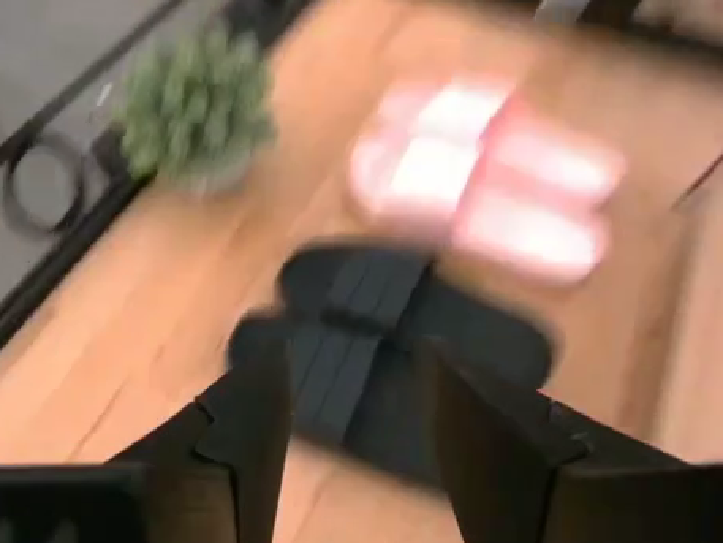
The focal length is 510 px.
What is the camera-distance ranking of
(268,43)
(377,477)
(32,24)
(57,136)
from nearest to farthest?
1. (377,477)
2. (268,43)
3. (57,136)
4. (32,24)

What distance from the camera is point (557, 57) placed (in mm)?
670

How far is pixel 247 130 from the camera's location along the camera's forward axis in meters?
0.443

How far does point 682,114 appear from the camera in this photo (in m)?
0.631

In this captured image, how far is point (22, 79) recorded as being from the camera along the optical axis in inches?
71.33

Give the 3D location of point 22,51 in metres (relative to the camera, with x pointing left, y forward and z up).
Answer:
(1.338, 1.893, 0.871)

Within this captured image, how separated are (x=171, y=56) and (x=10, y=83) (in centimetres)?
187.7

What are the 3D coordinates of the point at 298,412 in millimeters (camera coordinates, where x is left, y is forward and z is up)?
(46, 365, -101)

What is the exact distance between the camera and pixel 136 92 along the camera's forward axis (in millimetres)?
413

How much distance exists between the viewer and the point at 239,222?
0.502 m

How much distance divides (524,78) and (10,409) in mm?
650

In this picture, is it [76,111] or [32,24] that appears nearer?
[76,111]

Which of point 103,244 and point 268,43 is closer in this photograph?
point 103,244

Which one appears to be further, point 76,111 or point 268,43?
point 76,111

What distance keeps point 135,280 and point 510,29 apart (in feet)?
1.878

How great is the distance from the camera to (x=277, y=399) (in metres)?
0.083

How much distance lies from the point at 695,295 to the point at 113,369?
0.488 metres

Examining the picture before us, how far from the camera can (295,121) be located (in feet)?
1.897

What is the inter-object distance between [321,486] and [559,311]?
261 mm

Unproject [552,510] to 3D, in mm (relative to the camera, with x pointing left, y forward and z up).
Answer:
(-22, 61, -28)

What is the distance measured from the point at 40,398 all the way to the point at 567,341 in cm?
45.1

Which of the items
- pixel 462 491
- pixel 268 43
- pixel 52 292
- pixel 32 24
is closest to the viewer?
pixel 462 491

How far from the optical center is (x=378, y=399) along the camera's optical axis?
0.392 metres
